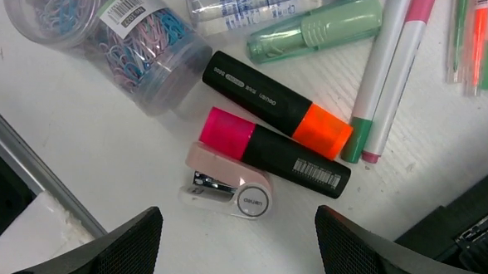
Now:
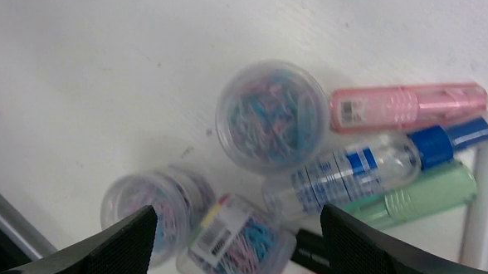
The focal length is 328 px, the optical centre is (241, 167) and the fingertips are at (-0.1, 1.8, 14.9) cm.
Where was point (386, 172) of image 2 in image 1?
out of view
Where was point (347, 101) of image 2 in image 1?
out of view
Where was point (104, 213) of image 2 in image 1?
out of view
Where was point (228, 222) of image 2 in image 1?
[144, 2]
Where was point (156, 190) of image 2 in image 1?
out of view
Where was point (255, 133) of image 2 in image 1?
out of view
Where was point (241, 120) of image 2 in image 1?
out of view
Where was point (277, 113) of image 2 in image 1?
out of view
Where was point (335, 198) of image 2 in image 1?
[255, 11]
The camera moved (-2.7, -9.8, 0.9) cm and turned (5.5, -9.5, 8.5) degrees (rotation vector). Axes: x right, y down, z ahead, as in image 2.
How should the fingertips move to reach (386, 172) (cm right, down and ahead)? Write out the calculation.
Match in image 1: out of view, so can't triangulate
Estimated depth ≈ 18.0 cm
Right of the camera = (x - centre x) * depth / focal length = (386 - 241) * 18.0 / 328 = 8.0 cm
Down from the camera = (y - centre y) * depth / focal length = (172 - 167) * 18.0 / 328 = 0.3 cm
From the fingertips = (right, down, depth) - fingertips = (8.0, 0.3, 18.0) - (-0.1, 1.8, 14.9) = (8.1, -1.5, 3.1) cm
Is that point where the fingertips would close? no
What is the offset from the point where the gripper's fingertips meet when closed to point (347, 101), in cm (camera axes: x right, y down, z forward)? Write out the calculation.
Match in image 1: out of view, so can't triangulate
Estimated depth ≈ 19.2 cm
Right of the camera = (x - centre x) * depth / focal length = (347 - 241) * 19.2 / 328 = 6.2 cm
Down from the camera = (y - centre y) * depth / focal length = (101 - 167) * 19.2 / 328 = -3.9 cm
From the fingertips = (right, down, depth) - fingertips = (6.2, -3.9, 19.2) - (-0.1, 1.8, 14.9) = (6.3, -5.7, 4.3) cm
Is that point where the fingertips would close? no
